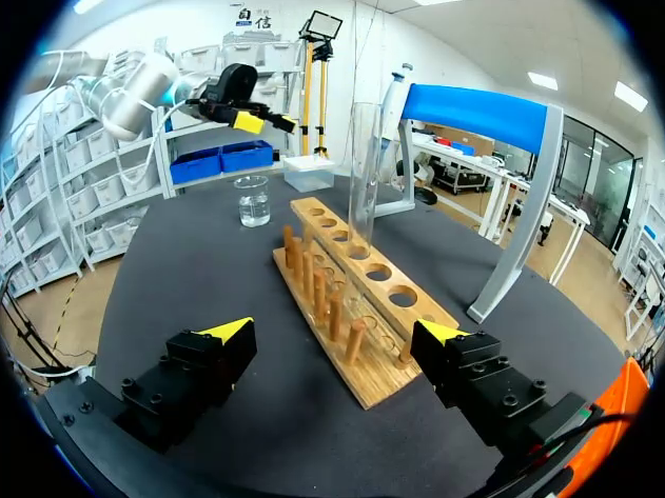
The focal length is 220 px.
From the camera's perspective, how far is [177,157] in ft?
5.328

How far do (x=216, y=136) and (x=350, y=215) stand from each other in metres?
2.251

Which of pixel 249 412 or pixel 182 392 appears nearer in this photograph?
pixel 182 392

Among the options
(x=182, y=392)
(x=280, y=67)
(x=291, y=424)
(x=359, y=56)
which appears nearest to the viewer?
(x=182, y=392)

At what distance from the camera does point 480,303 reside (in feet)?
0.727

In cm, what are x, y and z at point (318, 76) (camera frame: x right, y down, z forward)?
(-15.2, -182.5, 183.1)

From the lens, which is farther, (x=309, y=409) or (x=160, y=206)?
(x=160, y=206)

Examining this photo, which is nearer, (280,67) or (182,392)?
(182,392)

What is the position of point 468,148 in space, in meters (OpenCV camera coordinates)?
(1.265, -0.925, 1.634)

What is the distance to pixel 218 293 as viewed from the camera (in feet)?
0.851

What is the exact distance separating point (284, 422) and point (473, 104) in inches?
15.86

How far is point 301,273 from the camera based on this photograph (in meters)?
0.255

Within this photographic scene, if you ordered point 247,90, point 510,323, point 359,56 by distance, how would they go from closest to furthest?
point 510,323 → point 247,90 → point 359,56

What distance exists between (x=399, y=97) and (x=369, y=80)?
2.615m

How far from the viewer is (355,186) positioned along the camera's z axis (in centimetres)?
15.9

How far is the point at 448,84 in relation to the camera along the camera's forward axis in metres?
2.606

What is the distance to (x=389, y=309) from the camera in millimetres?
144

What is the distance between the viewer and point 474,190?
3.136 m

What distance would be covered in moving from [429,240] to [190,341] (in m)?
0.386

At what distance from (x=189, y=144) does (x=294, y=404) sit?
234.5 cm

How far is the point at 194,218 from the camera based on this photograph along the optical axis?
432mm

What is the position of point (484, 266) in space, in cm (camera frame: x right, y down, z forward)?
(25.6, 3.2, 31.2)

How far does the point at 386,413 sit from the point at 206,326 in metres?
0.208
